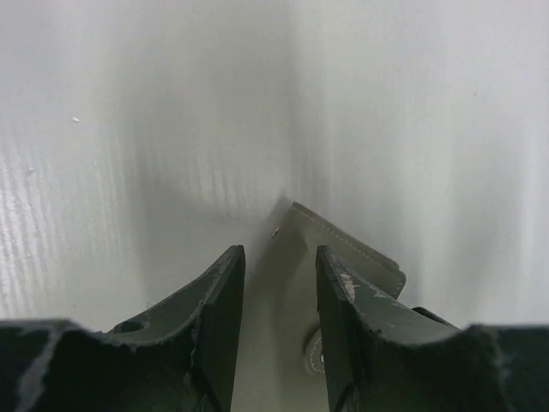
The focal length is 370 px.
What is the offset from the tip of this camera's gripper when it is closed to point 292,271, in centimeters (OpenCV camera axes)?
(0.6, 1.1, 2.1)

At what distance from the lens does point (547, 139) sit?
0.800 feet

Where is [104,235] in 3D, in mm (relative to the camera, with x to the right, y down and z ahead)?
(-65, 11, 143)

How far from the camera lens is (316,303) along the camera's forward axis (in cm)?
17.0

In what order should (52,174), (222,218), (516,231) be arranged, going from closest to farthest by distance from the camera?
1. (52,174)
2. (222,218)
3. (516,231)

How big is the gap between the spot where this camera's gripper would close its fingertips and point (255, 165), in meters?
0.04

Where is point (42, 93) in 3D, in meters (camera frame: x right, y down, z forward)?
(-0.080, -0.039, 0.129)

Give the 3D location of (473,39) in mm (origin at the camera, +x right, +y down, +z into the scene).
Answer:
(113, -94, 206)

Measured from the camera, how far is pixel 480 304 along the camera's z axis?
0.24 metres

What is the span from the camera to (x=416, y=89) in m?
0.19

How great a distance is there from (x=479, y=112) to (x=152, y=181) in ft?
0.62

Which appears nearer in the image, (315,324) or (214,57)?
(214,57)

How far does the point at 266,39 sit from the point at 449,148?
122 mm

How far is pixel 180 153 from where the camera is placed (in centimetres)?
15.0

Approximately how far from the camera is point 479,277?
234 millimetres

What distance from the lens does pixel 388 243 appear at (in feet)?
0.65

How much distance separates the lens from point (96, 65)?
13.4cm

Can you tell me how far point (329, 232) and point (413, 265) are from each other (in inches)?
2.46

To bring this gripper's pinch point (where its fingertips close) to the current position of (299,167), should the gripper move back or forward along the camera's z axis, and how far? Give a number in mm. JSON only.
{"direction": "forward", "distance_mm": 23}

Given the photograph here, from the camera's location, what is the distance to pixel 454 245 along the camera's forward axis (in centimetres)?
22.1

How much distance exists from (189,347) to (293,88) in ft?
0.42

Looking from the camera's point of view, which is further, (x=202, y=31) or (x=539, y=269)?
(x=539, y=269)

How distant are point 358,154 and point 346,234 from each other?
41 mm

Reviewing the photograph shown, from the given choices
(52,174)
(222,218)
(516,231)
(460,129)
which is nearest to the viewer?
(52,174)

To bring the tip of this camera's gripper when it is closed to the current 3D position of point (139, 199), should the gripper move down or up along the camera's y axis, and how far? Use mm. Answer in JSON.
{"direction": "up", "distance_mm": 22}

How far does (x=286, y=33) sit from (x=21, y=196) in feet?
0.40
